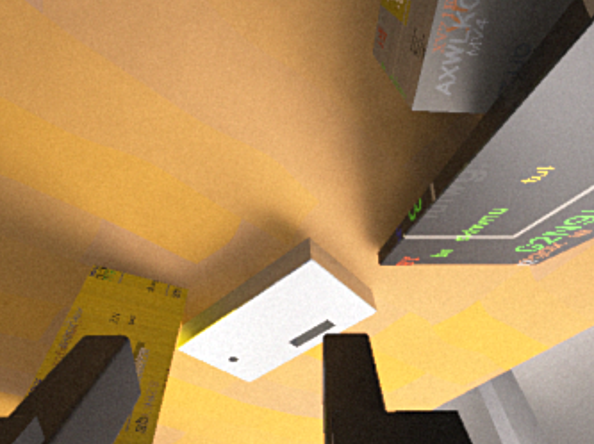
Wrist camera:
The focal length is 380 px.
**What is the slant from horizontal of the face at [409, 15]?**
90 deg

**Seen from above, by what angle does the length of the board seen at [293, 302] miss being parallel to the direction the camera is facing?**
51 deg

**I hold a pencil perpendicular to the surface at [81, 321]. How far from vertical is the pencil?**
90 deg

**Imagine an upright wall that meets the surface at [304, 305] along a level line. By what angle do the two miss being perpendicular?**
0 deg

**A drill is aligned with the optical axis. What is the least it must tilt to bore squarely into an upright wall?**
52 deg

